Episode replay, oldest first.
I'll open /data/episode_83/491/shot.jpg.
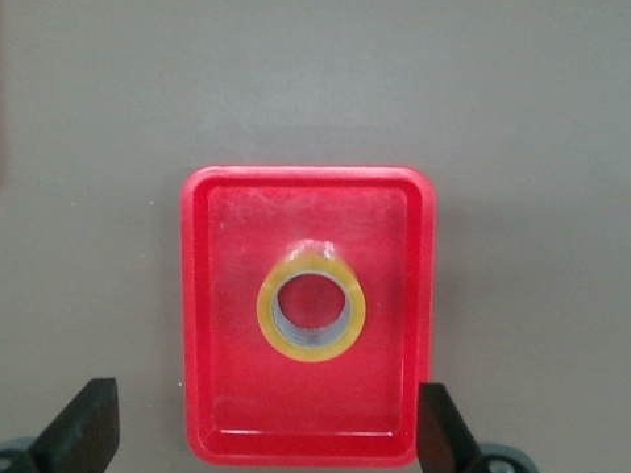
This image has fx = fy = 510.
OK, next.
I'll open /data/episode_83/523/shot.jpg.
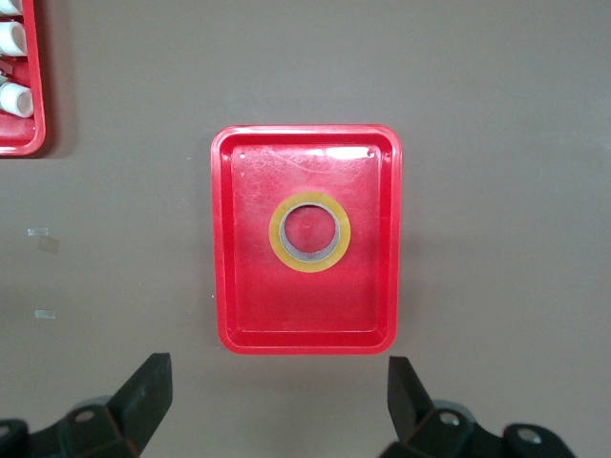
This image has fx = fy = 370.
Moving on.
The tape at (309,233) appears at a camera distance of 55 centimeters.
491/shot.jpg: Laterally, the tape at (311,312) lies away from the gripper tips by 2 centimeters right.
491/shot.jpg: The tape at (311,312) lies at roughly 57 centimeters from the camera.
